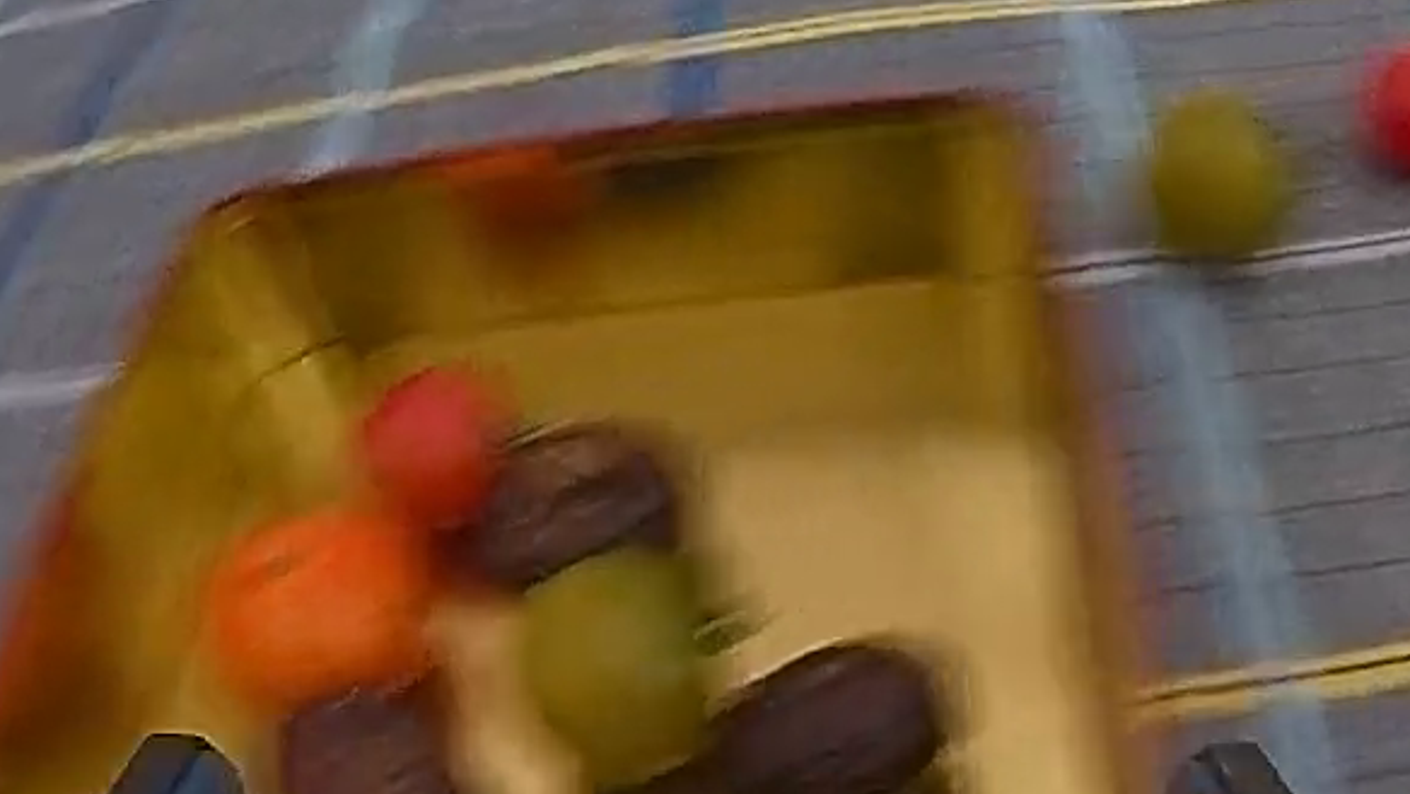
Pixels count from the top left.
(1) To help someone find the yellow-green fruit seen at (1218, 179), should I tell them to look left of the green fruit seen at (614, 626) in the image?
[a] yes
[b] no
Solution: b
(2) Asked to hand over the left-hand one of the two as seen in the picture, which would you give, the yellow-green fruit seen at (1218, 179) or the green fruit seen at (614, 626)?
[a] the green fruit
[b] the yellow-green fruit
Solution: a
